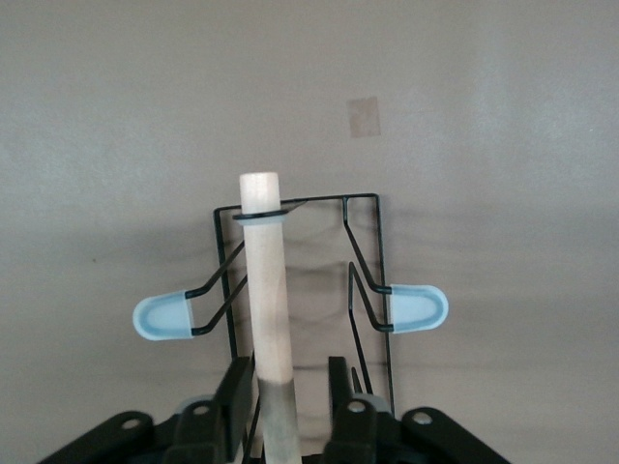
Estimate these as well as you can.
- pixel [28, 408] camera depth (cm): 33
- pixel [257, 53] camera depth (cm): 29
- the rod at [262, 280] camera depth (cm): 13
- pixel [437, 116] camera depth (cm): 29
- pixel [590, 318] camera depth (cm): 31
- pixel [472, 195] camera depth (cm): 30
